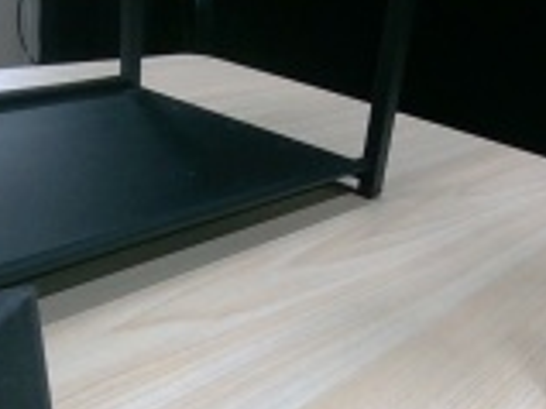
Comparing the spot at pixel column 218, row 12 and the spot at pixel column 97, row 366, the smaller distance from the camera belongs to the spot at pixel column 97, row 366.
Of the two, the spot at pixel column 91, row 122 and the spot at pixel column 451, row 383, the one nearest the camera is the spot at pixel column 451, row 383.
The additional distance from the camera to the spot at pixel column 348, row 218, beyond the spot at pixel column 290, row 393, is 4.9 in.
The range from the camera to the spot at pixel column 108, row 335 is 8.7 in.
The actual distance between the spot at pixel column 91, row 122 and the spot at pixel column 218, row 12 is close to 42.2 in.
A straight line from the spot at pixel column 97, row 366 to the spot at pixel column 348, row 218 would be 5.8 in long.
